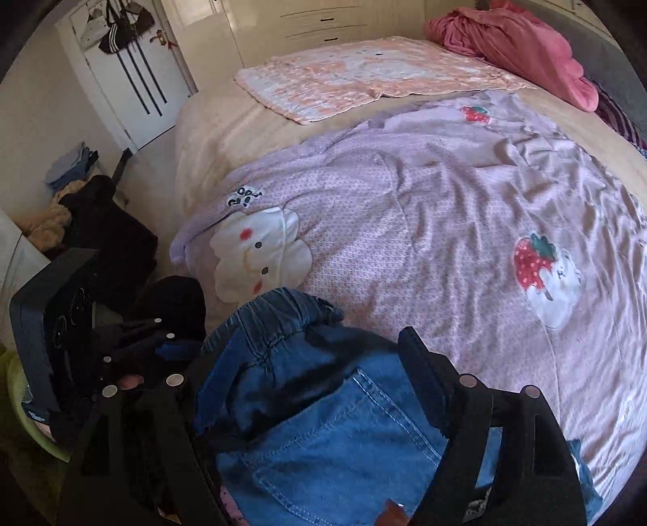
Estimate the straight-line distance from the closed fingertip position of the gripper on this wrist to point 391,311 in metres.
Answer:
0.068

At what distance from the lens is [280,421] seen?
0.118 meters

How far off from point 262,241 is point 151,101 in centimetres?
262.8

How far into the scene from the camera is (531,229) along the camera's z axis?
179mm

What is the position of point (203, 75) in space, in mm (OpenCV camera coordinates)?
(-900, -1458, 1321)

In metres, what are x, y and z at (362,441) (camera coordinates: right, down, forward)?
(0.022, 0.092, 0.106)

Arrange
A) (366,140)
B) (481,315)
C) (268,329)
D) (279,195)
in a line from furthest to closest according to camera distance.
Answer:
(366,140) → (279,195) → (481,315) → (268,329)

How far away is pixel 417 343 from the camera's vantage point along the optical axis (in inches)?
3.77

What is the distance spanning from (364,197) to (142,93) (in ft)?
8.779

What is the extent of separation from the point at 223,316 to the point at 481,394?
0.684ft

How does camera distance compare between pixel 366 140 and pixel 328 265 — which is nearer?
pixel 328 265

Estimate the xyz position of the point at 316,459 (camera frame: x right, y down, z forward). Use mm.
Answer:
(-3, 109, 109)

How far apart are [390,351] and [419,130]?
295 millimetres

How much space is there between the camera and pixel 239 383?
0.125m

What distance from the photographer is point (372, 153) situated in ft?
0.888

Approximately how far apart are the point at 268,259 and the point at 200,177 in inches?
8.52

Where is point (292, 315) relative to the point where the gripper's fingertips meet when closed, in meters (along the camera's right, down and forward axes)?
(-0.017, -0.009, 0.006)

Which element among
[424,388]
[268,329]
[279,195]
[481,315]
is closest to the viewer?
[424,388]

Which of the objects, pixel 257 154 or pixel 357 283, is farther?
pixel 257 154

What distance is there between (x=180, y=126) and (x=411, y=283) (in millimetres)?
690

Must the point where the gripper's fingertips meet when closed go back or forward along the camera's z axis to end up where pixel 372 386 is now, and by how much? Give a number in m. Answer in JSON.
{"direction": "back", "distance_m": 0.020}

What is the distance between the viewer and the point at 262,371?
128mm

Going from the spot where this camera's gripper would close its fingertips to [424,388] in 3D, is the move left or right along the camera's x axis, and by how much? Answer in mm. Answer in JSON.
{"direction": "right", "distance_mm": 38}

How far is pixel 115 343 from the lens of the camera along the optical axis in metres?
0.138

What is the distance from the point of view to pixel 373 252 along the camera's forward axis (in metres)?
0.204

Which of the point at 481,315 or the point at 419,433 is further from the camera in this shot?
the point at 481,315

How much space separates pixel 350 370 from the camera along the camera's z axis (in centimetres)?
11.3
